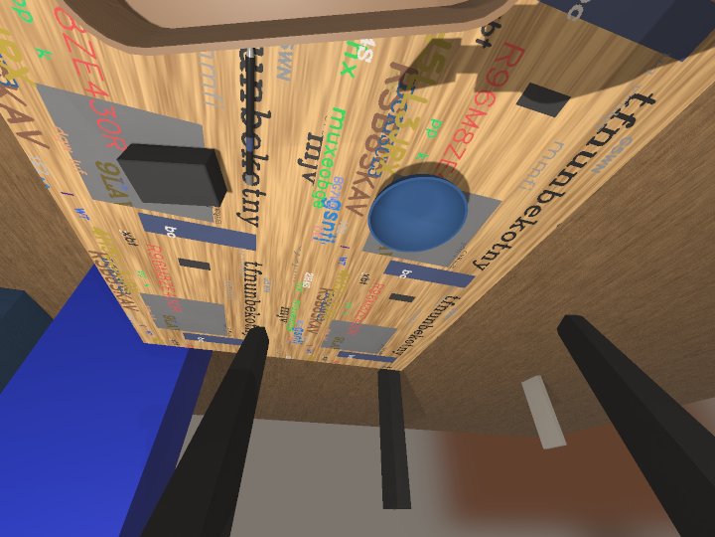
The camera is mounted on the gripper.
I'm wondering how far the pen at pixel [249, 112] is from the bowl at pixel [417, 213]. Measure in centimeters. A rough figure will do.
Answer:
Roughly 21 centimeters.
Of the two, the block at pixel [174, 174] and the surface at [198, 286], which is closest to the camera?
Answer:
Should be the block at pixel [174, 174].
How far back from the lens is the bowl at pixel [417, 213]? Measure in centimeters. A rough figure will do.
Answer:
The depth is 37 centimeters.
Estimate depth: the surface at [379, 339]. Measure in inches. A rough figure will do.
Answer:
About 26 inches.
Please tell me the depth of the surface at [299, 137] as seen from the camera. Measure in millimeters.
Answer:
It's roughly 302 millimeters from the lens.
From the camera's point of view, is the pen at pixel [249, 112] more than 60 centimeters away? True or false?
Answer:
false
